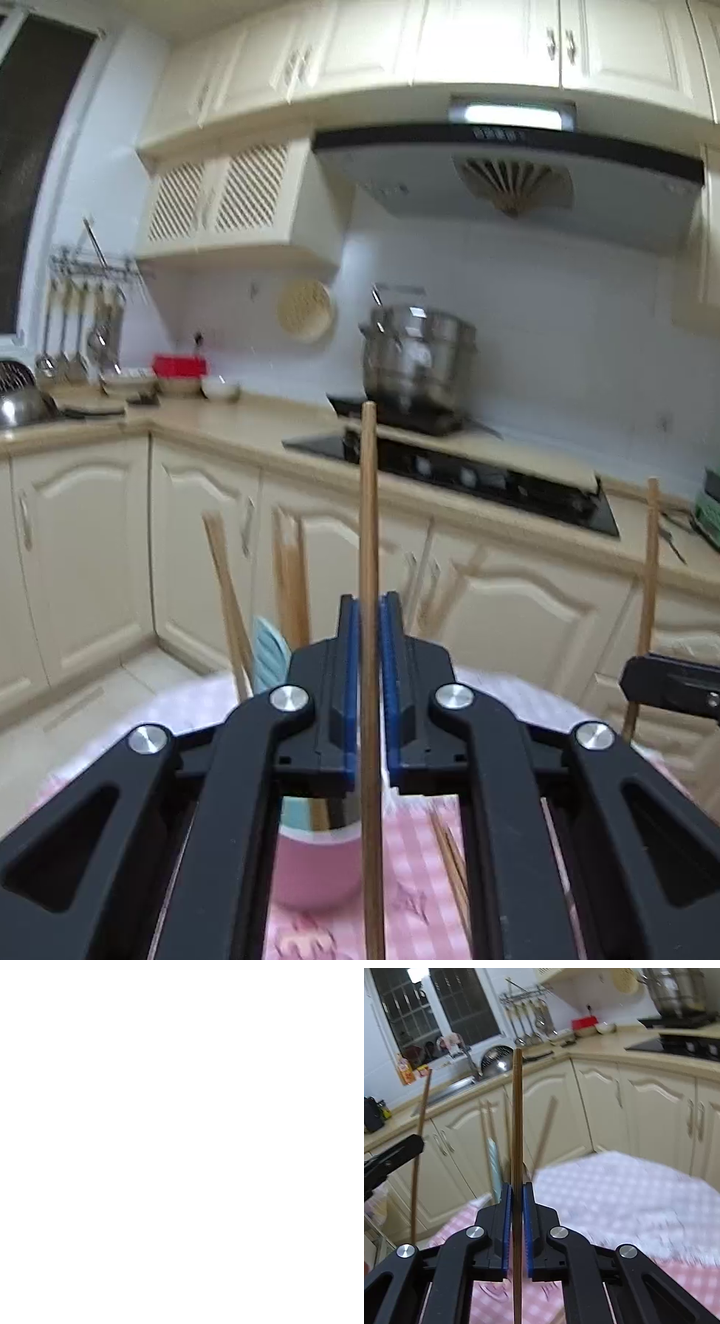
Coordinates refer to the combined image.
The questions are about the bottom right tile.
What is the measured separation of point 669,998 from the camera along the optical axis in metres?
0.641

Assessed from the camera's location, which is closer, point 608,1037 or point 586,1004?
point 608,1037

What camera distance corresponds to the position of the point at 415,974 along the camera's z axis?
1.142 meters

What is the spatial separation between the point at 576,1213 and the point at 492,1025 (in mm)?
1683

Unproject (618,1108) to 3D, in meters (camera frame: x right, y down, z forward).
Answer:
(0.388, -0.181, 1.070)

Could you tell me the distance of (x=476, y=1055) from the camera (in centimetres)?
156.7

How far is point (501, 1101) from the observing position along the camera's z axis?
118.2 centimetres

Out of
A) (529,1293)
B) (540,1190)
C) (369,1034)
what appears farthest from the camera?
(369,1034)

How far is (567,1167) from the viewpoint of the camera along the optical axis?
18.96 inches

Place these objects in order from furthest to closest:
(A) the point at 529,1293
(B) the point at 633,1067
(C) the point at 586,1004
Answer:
(C) the point at 586,1004 → (B) the point at 633,1067 → (A) the point at 529,1293

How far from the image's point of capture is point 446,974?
4.101 ft

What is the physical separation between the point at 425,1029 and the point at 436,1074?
0.384 meters

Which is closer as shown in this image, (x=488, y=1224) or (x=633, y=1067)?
(x=488, y=1224)

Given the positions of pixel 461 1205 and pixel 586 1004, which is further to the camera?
pixel 586 1004

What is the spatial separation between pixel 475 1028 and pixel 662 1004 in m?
1.379

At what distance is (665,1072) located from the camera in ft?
2.227

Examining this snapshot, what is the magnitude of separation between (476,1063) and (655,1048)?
1255 millimetres

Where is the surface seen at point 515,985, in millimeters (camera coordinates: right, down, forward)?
(-176, -1263, 1422)

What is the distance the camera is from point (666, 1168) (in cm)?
38.0

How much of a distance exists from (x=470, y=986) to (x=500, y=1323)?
195.2 cm

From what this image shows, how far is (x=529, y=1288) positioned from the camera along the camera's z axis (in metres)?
0.273

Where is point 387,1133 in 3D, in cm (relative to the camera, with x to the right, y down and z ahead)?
(-82.9, -6.0, 99.7)

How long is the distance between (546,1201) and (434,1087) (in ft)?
4.846
